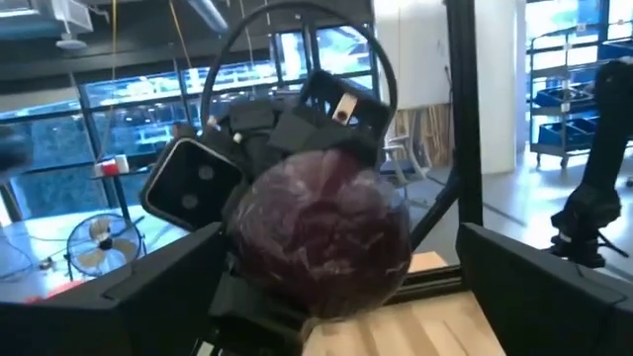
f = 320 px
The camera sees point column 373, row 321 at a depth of 0.59 metres.
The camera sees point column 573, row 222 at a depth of 0.65 metres.
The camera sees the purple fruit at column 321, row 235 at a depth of 0.10 metres.
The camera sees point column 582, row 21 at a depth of 3.85 metres.
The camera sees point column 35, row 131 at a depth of 4.21 metres.
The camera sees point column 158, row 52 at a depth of 4.19 metres.
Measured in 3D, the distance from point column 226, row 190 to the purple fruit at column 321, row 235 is 0.10 metres.
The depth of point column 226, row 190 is 0.18 metres.
